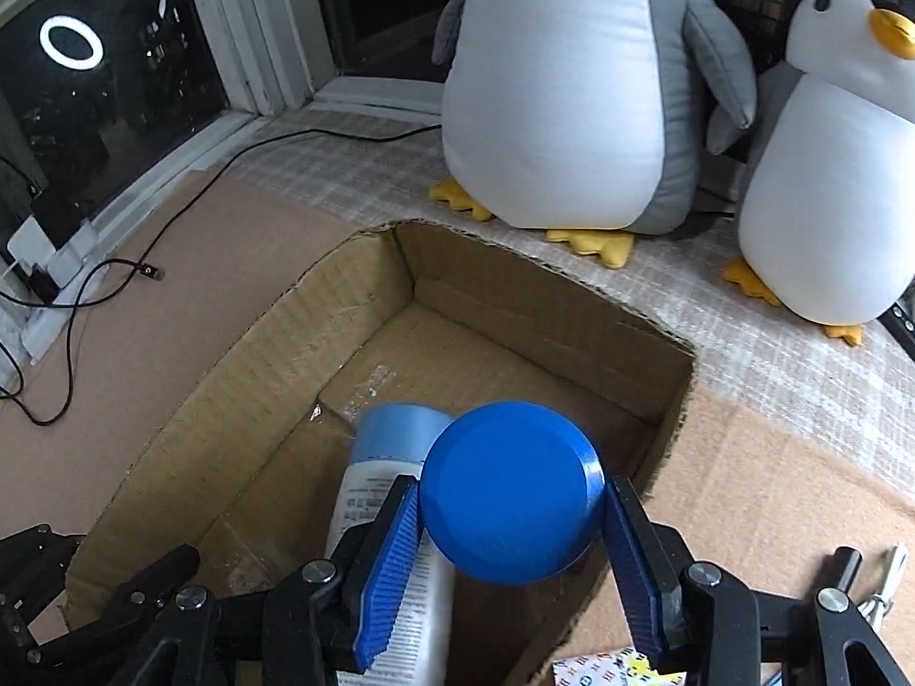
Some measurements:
the round blue disc at (514, 481) range from camera ... 11 centimetres
the round blue disc at (514, 481) physical width ... 5 centimetres
